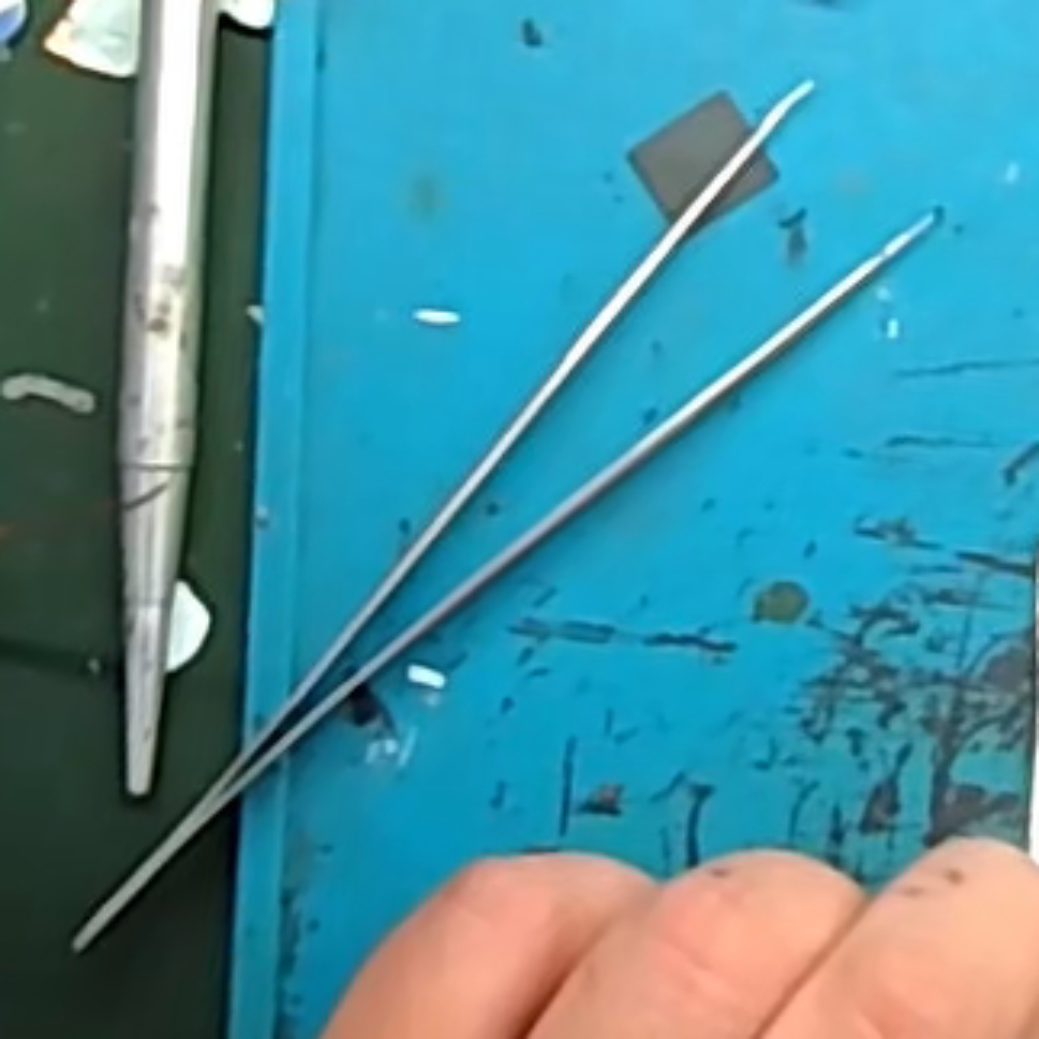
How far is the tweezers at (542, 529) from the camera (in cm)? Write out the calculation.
Opposite edges: (809, 89), (75, 952)
Physical span across the line of sight ≈ 13.4 cm
Span in pixels = √((809 - 75)² + (952 - 89)²) = 1133 px
Focal length ≈ 1870 px
Distance from the camera = focal length · physical span / span in pixels = 1870 · 13.4 / 1133 = 22.1 cm
